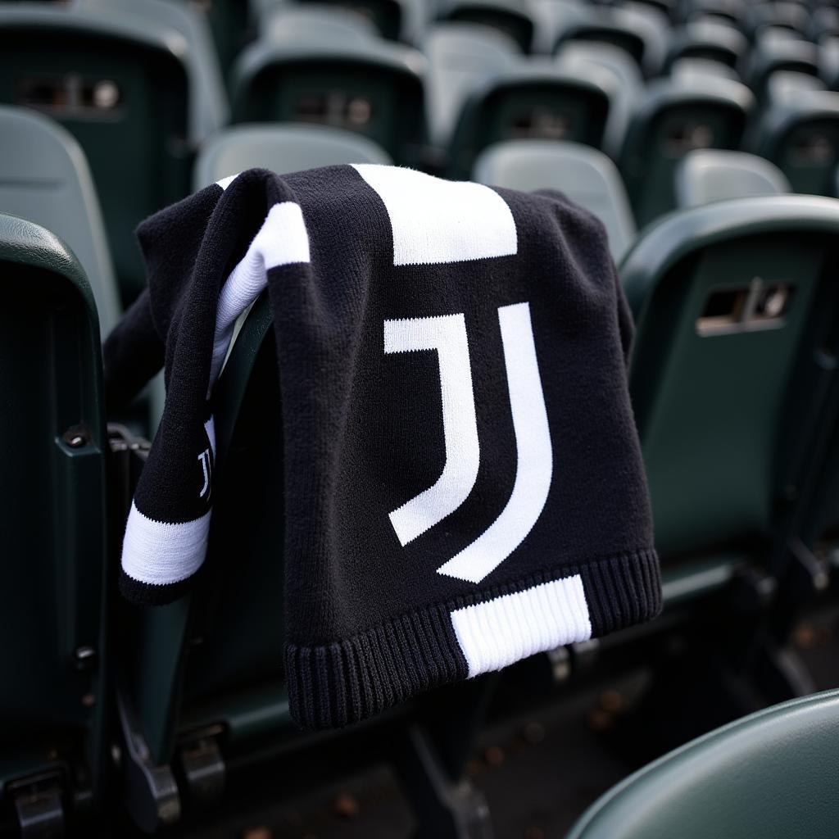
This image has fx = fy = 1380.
<question>I need the length of the dark green seat back at pixel (x=337, y=91). [m]</question>
<answer>0.42</answer>
<question>What's the camera's distance to the dark green seat back at pixel (x=337, y=91)? [m]</question>
<answer>3.01</answer>
